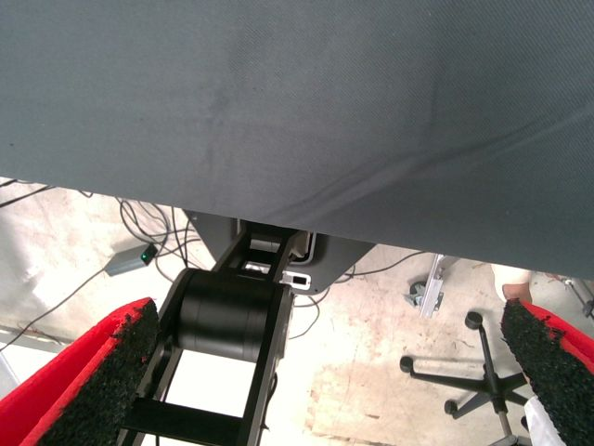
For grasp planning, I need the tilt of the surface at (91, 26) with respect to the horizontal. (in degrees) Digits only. 0
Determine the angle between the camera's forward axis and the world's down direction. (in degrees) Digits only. 34
